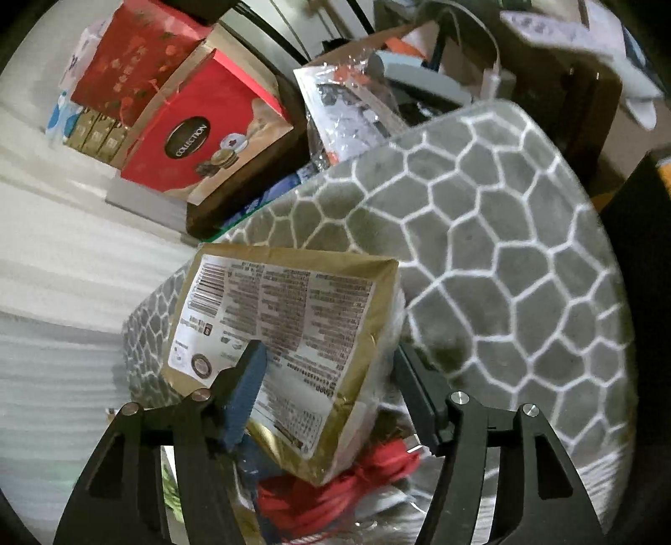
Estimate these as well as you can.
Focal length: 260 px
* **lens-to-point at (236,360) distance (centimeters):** 12
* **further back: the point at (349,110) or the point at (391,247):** point at (349,110)
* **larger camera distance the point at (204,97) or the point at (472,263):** point at (204,97)
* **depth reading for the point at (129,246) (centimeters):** 42
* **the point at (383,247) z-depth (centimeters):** 14
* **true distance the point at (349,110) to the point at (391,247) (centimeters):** 37
